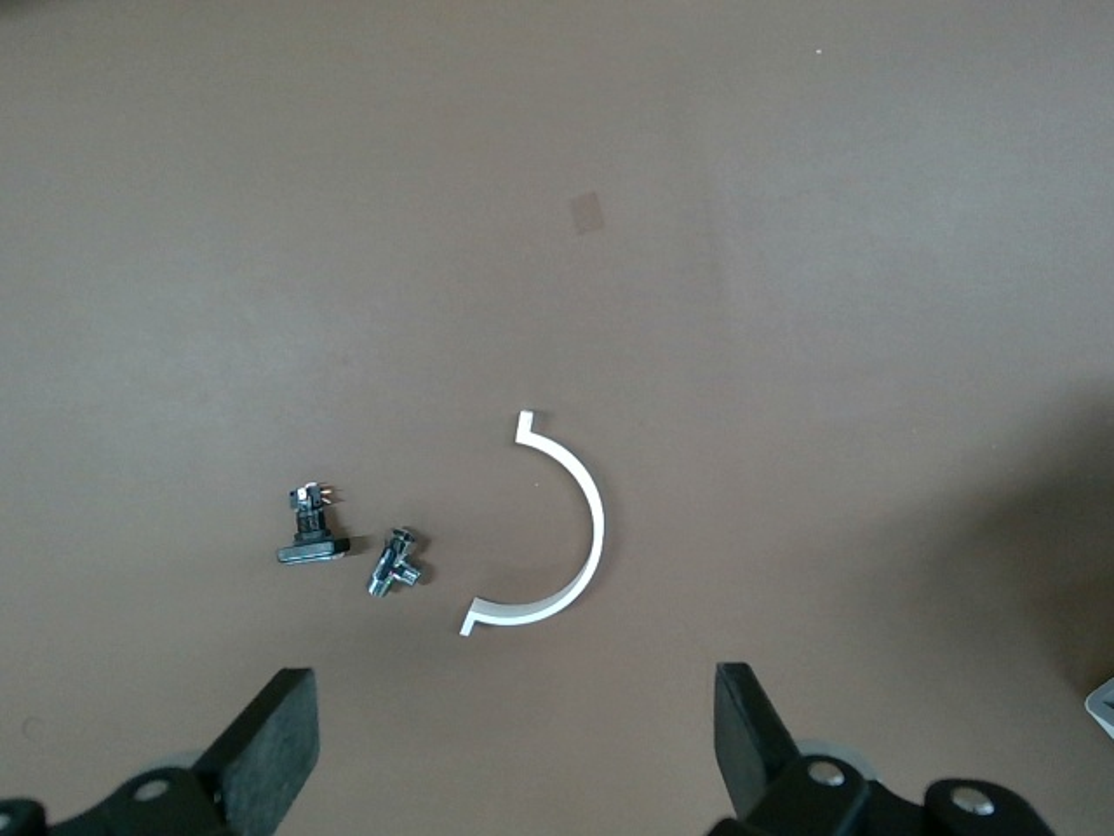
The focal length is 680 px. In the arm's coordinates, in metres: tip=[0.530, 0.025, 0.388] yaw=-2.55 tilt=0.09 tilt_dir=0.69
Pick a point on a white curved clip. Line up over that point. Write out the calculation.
White curved clip: at (484, 610)
Spot straight below the gripper: (594, 454)
Gap right in the picture ≈ -0.093 m
Gap up in the picture ≈ -0.131 m
Picture right, in the arm's axes = (cos(yaw), sin(yaw)) = (cos(-2.55), sin(-2.55)) = (-0.830, -0.558)
Picture up, in the arm's axes = (-sin(yaw), cos(yaw)) = (0.558, -0.830)
Move = gap right * picture right + gap up * picture up = -0.093 * (-0.830, -0.558) + (-0.131) * (0.558, -0.830) = (0.004, 0.161) m
New position = tip + move = (0.530, 0.025) + (0.004, 0.161) = (0.534, 0.186) m
Length of the move = sqrt(0.004^2 + 0.161^2) = 0.161 m
Lined up already (within 0.02 m)? 0.161 >= 0.02, so no
